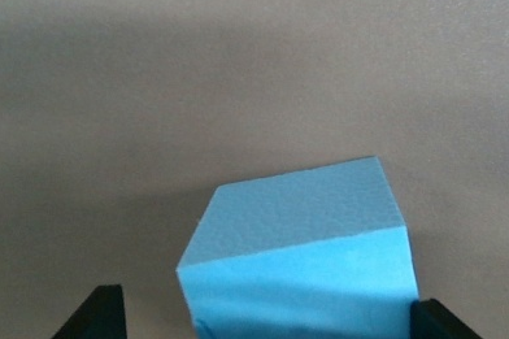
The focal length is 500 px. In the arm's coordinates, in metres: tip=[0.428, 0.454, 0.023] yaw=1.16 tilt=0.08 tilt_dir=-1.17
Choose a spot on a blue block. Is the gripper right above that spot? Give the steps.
Blue block: pixel (304, 304)
Where the gripper would land: (274, 295)
Offset right in the image ≈ 0.011 m
Offset up in the image ≈ 0.015 m
Image right, in the arm's axes = (cos(yaw), sin(yaw)) = (cos(1.16), sin(1.16)) = (0.399, 0.917)
Image up, in the arm's axes = (-sin(yaw), cos(yaw)) = (-0.917, 0.399)
Move = offset right * image right + offset up * image up = 0.011 * (0.399, 0.917) + 0.015 * (-0.917, 0.399) = (-0.009, 0.016) m
Goal = tip + move = (0.428, 0.454) + (-0.009, 0.016) = (0.419, 0.470) m
Distance to move = sqrt((-0.009)^2 + 0.016^2) = 0.018 m
Lined up (within 0.02 m)? 0.018 < 0.02, so yes
